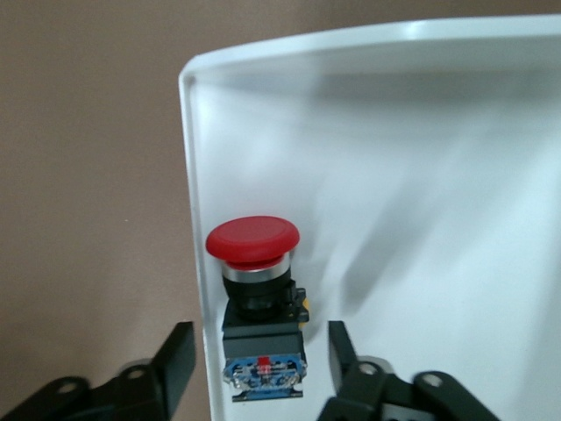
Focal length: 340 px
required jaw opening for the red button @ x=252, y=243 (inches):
1.7
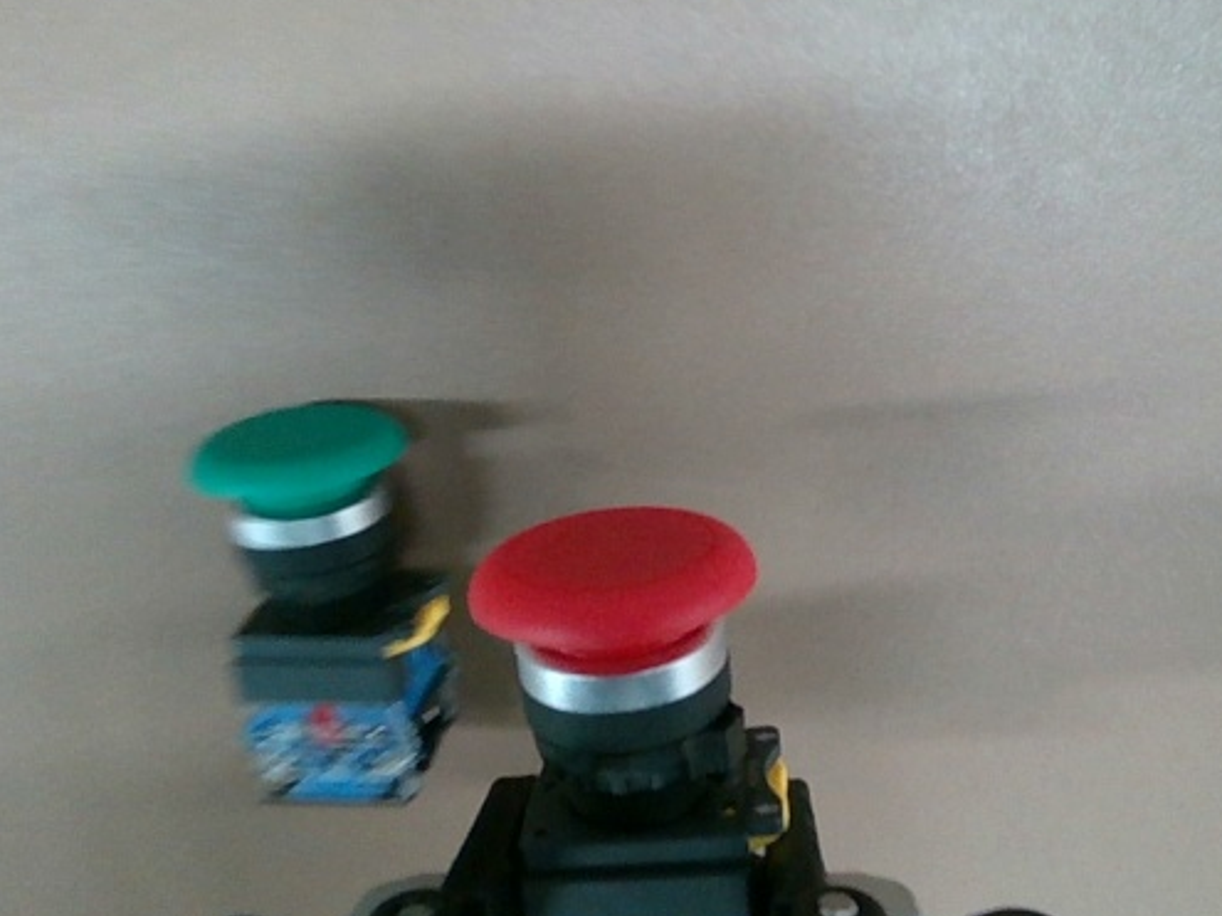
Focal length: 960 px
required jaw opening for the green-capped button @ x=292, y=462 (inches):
1.5
